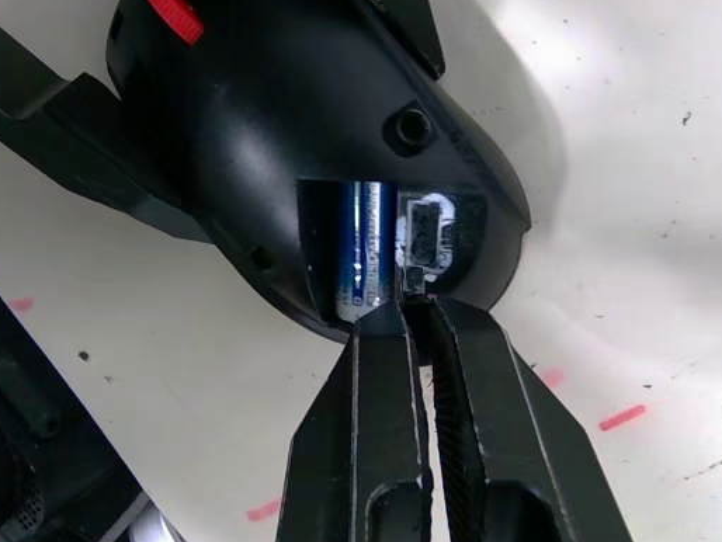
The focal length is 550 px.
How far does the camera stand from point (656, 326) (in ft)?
0.423

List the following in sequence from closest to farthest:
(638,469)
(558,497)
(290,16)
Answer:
(558,497)
(290,16)
(638,469)

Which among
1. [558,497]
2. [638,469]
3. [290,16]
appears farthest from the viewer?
[638,469]

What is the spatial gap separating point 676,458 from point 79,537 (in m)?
0.293

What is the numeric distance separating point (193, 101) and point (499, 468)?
0.318ft

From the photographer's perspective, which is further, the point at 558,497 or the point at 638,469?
the point at 638,469

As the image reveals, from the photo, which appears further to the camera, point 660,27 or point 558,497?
point 660,27

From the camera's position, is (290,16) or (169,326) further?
(169,326)

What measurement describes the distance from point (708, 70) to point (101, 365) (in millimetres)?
183

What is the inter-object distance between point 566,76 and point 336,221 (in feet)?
0.194

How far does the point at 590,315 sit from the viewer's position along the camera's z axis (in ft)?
0.433

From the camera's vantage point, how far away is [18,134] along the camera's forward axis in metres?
0.118

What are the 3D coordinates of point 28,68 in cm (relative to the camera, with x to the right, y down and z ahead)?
(-7.4, -4.5, 12.3)

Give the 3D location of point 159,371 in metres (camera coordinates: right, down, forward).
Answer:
(-0.063, 0.031, 0.171)

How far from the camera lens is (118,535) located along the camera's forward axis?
0.992ft

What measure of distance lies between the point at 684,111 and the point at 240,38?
94mm

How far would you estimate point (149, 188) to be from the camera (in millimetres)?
125

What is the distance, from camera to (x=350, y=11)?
0.109 meters

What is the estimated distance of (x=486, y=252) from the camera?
0.121 metres

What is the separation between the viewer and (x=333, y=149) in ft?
0.365

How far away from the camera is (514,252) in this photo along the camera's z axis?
12.7 cm

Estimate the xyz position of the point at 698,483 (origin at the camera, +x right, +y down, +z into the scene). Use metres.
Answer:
(0.084, 0.053, 0.136)

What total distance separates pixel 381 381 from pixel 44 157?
9.5 cm
